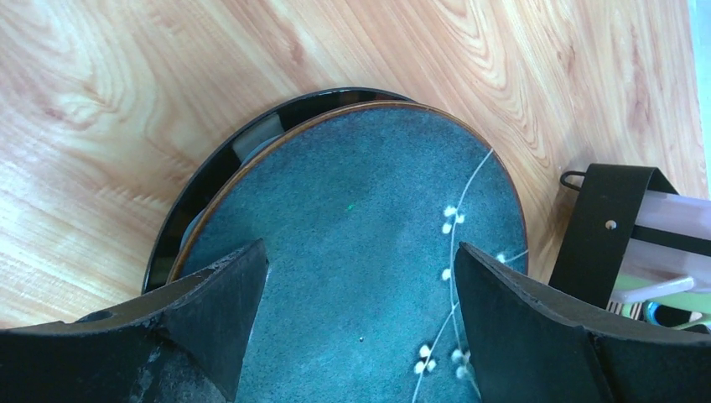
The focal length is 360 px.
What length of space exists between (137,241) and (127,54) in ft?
0.267

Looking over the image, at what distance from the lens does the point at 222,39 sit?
0.169m

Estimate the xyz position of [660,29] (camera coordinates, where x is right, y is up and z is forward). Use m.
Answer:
(0.345, 0.203, 0.415)

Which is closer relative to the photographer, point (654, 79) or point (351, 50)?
point (351, 50)

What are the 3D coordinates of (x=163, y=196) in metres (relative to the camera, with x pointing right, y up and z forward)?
(-0.092, 0.004, 0.168)

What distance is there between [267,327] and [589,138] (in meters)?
0.370

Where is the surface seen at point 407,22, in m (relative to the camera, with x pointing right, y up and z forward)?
(0.028, 0.113, 0.223)

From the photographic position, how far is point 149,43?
15.4 centimetres

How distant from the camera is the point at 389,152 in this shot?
0.171m

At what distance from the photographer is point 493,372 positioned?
0.106 metres

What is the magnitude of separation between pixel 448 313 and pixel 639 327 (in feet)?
0.547

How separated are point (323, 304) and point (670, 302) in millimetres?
323

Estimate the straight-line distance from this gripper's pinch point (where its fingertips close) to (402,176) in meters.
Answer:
0.051

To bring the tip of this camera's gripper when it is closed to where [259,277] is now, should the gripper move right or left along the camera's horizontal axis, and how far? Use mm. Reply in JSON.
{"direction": "left", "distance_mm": 39}

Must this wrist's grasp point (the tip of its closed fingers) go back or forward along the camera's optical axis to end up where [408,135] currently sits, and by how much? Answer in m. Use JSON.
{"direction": "forward", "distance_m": 0.024}

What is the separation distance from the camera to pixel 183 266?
0.125 m

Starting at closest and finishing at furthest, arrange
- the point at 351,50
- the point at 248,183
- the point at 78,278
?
the point at 248,183, the point at 78,278, the point at 351,50

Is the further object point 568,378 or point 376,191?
point 376,191

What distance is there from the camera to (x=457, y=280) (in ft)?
0.473

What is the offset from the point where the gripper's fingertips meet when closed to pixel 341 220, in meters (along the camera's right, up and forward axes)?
(-0.008, 0.010, 0.022)

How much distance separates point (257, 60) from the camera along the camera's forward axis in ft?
0.588

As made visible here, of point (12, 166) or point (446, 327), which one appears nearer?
point (12, 166)

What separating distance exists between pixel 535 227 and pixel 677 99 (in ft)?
1.098

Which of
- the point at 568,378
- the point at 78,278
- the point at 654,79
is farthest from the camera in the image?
the point at 654,79

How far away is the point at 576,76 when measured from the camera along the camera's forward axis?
337 millimetres

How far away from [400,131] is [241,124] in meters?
0.079

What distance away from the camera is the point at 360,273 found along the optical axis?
0.613 ft
